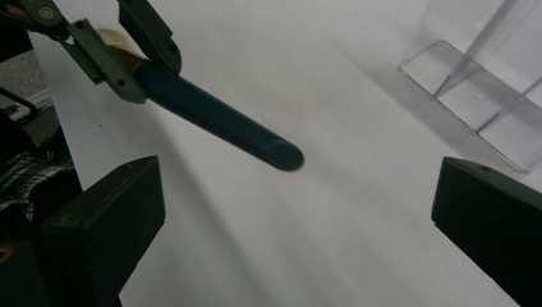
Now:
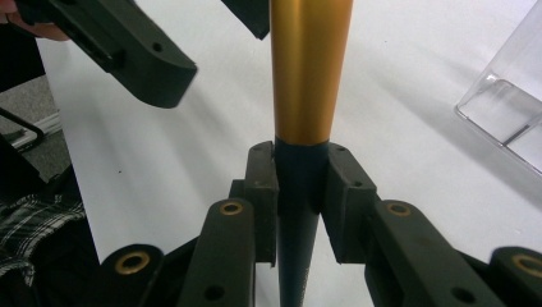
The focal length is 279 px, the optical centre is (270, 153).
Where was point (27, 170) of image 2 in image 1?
[21, 135]
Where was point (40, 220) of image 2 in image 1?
[34, 171]
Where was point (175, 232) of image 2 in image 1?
hidden
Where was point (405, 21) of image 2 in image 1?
out of view
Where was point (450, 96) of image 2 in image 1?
[396, 56]
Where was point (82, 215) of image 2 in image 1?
[72, 168]
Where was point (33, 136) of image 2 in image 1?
[26, 111]
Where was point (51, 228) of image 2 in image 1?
[45, 176]
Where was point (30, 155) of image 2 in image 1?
[24, 130]
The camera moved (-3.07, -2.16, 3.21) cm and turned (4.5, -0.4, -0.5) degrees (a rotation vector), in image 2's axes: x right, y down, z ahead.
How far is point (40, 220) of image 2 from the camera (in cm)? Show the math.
Same point in image 1: (34, 171)
Lens distortion: small
Corrected for the turn = (34, 171) rotated by (-4.5, 0.4, 0.5) degrees = (35, 191)
Shift in y = 191 − 220 = -29 px
Pixels from centre = 191 − 153 = 38 px
Depth = (focal length × move down − pixels from centre × move ahead) ÷ shift = (279 × (-2.16) − 38 × 3.21) ÷ (-29) = (-602.64 − 121.98) ÷ (-29) = -724.62 ÷ (-29) = 25.0 cm
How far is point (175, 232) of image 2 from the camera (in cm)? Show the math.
Same point in image 1: hidden, so can't triangulate
Depth by eye ≈ 19.0 cm
